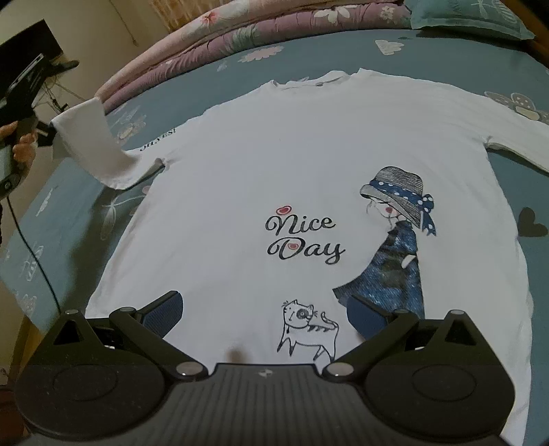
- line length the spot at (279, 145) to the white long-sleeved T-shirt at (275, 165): 3.7 centimeters
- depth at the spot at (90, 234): 37.8 centimeters
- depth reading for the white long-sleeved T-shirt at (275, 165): 29.1 centimeters
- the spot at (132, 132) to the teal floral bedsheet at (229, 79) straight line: 31.1 centimeters
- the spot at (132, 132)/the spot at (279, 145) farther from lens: the spot at (132, 132)
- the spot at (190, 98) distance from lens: 58.7 centimeters
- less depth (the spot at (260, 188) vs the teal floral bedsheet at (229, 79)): the spot at (260, 188)
